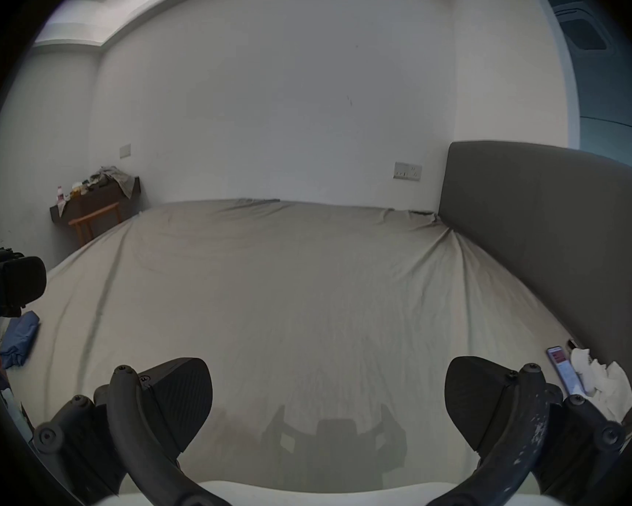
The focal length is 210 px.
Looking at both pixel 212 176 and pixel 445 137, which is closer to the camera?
pixel 445 137

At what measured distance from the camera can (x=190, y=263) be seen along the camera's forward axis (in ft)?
1.83

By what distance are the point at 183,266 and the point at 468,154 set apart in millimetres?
1334

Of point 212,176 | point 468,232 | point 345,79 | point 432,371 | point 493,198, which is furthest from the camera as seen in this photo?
point 212,176

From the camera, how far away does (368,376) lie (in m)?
0.28

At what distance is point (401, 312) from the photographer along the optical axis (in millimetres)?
408

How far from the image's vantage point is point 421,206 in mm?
1225

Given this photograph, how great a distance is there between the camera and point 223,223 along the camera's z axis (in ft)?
2.90

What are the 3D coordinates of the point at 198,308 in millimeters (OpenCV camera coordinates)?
(-253, 117, 393)

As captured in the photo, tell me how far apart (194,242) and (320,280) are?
1.636 ft

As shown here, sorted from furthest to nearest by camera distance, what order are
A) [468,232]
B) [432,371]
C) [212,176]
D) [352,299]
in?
[212,176]
[468,232]
[352,299]
[432,371]

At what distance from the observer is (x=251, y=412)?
0.22 m

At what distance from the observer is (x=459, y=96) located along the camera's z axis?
844 millimetres

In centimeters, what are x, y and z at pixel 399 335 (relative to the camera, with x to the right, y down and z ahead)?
(15.6, 15.5, 35.1)

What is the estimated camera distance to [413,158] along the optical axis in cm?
110.2

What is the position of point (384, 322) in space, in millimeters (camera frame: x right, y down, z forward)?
(133, 138, 382)

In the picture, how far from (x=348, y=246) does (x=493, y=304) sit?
0.49 m

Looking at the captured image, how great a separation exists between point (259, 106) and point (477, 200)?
4.265 ft

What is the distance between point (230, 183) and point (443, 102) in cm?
147.0

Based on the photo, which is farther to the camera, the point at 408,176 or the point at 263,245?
the point at 408,176

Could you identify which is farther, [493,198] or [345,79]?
[345,79]

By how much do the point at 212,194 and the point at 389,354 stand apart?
1.41 m

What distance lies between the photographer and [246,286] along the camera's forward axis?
47.7 cm
